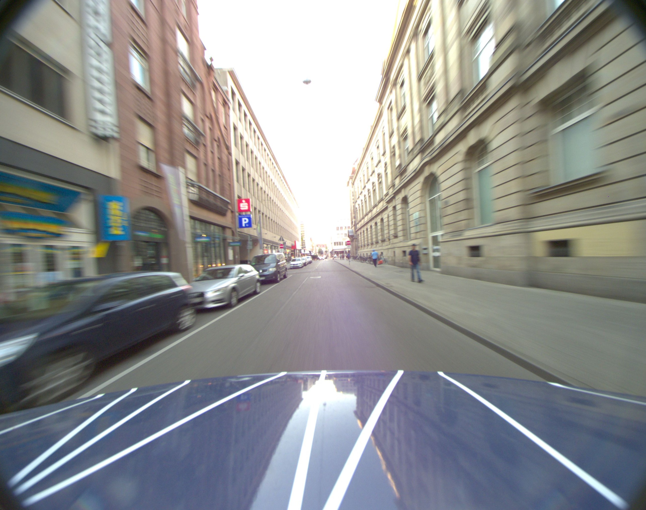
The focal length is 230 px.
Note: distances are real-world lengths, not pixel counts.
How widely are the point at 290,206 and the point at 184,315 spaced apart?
180 feet

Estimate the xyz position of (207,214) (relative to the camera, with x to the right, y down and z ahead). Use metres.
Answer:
(-7.69, -2.82, 14.99)

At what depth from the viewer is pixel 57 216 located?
24.5ft

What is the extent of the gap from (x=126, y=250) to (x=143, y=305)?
22.2ft

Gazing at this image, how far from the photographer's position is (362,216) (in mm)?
42628

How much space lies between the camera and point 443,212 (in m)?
12.2

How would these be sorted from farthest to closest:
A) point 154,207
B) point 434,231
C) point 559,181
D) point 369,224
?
point 369,224 > point 434,231 > point 154,207 > point 559,181

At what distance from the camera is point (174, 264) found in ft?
38.9

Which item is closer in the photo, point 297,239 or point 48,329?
point 48,329

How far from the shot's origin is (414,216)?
15922 mm

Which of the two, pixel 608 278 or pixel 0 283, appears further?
pixel 0 283

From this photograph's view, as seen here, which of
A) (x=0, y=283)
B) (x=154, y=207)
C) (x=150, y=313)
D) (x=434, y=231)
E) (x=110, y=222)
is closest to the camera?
(x=150, y=313)

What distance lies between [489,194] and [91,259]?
15069 mm

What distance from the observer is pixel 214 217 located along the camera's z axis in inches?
625

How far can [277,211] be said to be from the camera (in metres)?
39.4

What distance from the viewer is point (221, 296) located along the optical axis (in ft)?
23.1

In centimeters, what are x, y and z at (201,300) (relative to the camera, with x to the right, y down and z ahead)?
(-369, 128, 679)

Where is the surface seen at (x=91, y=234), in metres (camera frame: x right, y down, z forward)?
(-7.99, -0.79, 7.79)

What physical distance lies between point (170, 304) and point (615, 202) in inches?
403

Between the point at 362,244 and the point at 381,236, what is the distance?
16812mm

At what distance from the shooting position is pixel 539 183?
23.0 ft

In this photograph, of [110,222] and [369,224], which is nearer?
[110,222]

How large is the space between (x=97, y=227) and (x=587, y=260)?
14.6m
